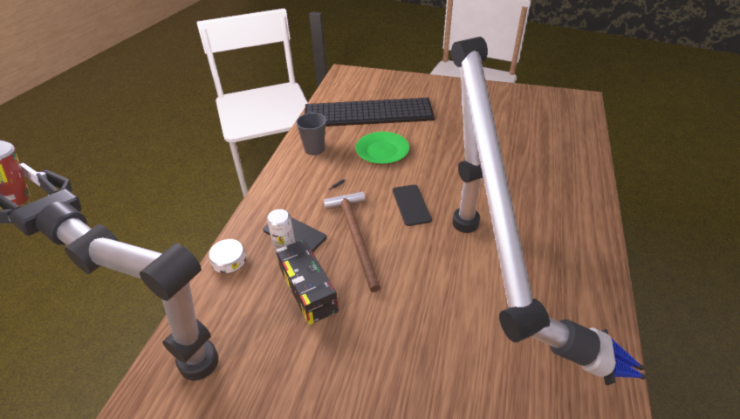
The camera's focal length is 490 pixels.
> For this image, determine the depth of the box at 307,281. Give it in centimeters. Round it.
105
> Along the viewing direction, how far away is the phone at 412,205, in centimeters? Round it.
131
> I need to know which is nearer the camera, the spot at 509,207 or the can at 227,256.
spot at 509,207
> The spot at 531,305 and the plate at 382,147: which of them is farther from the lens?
plate at 382,147
